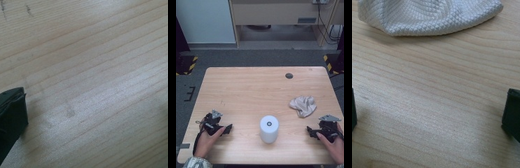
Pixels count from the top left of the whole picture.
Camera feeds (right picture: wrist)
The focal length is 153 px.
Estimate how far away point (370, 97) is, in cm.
10.2
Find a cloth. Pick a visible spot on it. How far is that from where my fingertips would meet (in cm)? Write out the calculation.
Where the fingertips would meet: pixel (427, 92), depth ~ 11.2 cm
Cloth: pixel (428, 16), depth ~ 13.0 cm
Ahead = object depth - fingertip depth = 13.0 - 11.2 = 1.8 cm
Right of the fingertips ~ 0.2 cm
Down from the fingertips ~ -6.4 cm
Distance = sqrt(ahead**2 + right**2 + down**2) = sqrt(1.8**2 + 0.2**2 + (-6.4)**2) = 6.7 cm
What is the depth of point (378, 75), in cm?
11.0
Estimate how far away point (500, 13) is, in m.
0.138
